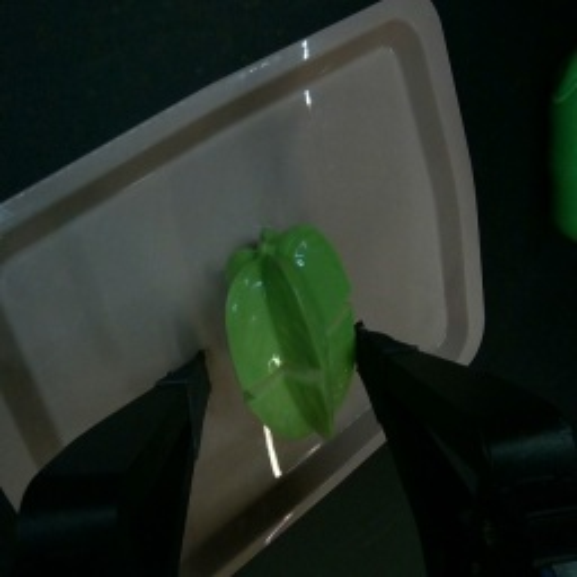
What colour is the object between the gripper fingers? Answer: It is bright green.
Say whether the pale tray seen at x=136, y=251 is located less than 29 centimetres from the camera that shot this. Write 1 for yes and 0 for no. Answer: 1
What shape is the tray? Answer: Rectangular with rounded corners
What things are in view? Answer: A ridged green toy fruit, a pale tray, two black gripper fingers, and part of another green object
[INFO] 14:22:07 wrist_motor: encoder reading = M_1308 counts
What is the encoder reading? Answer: The encoder reading is M_1308 counts.
